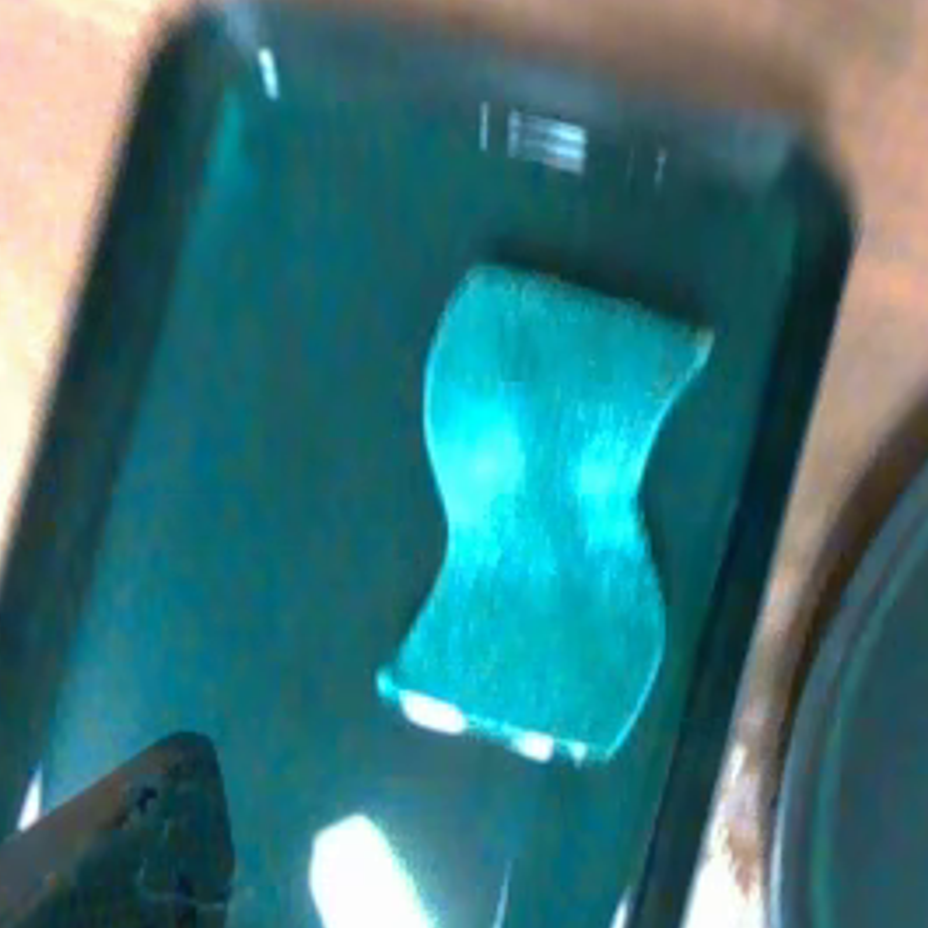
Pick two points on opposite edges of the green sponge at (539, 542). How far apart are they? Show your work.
Actual size ≈ 12.4 cm
Edge pixels: (508, 747), (578, 290)
Size in pixels = √((578 − 508)² + (747 − 290)²) = 462 px
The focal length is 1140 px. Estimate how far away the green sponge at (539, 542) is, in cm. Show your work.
Distance from the camera = focal length × actual size / size in pixels = 1140 × 12.4 / 462 = 30.6 cm
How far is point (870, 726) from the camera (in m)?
0.33
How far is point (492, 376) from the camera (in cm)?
30.9
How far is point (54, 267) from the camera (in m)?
0.33
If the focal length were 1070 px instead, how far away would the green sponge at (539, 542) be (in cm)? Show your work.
Distance from the camera = focal length × actual size / size in pixels = 1070 × 12.4 / 462 = 28.7 cm
